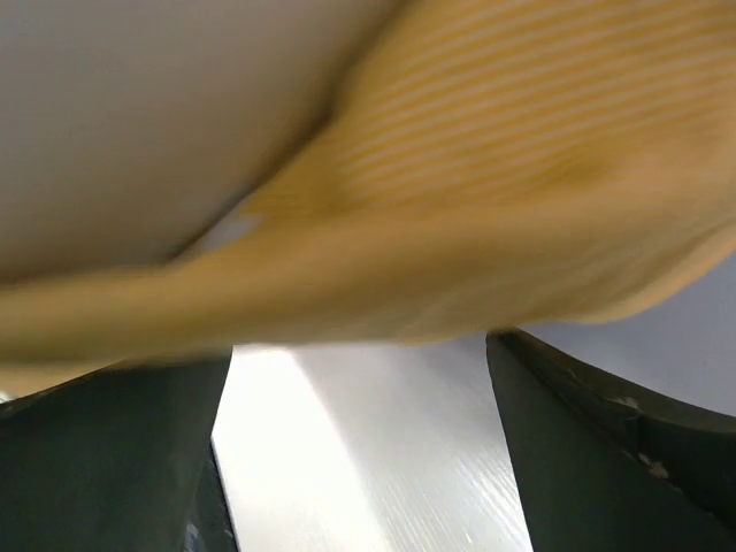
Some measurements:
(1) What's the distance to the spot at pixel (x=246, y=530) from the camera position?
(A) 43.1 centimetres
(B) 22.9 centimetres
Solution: (A) 43.1 centimetres
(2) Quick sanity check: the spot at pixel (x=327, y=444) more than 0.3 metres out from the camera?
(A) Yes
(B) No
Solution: (A) Yes
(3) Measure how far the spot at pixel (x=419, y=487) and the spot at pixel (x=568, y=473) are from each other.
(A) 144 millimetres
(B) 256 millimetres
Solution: (B) 256 millimetres
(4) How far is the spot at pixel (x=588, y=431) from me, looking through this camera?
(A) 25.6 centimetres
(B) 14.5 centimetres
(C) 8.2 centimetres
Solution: (C) 8.2 centimetres
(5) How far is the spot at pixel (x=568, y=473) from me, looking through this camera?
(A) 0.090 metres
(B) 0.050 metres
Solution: (A) 0.090 metres
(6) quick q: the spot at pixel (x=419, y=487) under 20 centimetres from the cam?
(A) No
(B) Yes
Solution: (A) No
